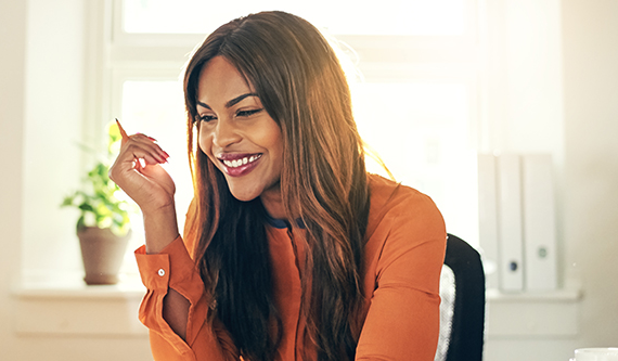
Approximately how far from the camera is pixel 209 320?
1066mm

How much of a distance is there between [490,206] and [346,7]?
94 cm

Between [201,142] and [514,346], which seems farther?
[514,346]

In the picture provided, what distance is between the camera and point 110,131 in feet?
6.81

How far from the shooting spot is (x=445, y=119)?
2.47 m

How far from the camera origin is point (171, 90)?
2.39m

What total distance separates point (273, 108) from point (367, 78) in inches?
56.0

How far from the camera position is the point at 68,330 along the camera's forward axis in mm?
1869

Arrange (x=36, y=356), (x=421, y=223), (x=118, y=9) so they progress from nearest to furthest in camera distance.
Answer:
(x=421, y=223) → (x=36, y=356) → (x=118, y=9)

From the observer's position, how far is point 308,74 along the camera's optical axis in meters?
1.07

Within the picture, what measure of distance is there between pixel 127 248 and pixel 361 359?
56.6 inches

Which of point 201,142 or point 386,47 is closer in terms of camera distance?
point 201,142

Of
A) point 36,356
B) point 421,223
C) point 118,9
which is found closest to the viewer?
point 421,223

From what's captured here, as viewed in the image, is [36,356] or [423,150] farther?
[423,150]

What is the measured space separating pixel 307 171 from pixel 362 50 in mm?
1458

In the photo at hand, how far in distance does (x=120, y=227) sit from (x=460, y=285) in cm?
122

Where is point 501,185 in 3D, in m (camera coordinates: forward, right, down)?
(2.02, 0.57, 0.02)

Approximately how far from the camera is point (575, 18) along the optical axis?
2127mm

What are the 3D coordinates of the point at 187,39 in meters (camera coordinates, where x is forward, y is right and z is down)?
(2.39, -0.45, -0.52)

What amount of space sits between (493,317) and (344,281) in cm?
114

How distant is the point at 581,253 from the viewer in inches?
81.3

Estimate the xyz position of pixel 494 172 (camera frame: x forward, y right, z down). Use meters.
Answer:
(2.03, 0.55, -0.02)

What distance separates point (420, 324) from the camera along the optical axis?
883mm
